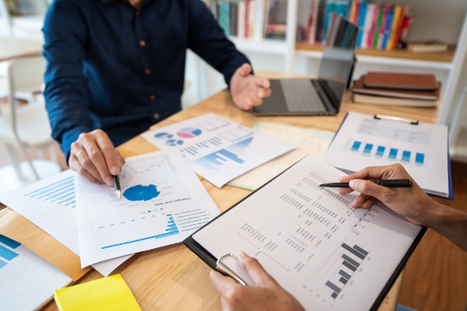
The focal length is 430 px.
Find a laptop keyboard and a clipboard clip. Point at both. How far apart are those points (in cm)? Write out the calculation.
Laptop keyboard: pixel (301, 96), depth ≈ 112.2 cm
Clipboard clip: pixel (396, 119), depth ≈ 97.5 cm
Difference across the image ≈ 20.6 cm
Depth difference = 112.2 - 97.5 = 14.7 cm
Straight-line distance = √(difference across the image² + depth difference²) = √(20.6² + 14.7²) = 25.3 cm
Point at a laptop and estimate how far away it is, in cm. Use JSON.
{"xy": [325, 82], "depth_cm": 115.0}
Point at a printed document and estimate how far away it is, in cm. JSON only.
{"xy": [218, 146], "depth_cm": 87.5}
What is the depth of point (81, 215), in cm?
68.6
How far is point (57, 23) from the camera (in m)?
1.012
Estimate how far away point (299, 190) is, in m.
0.693
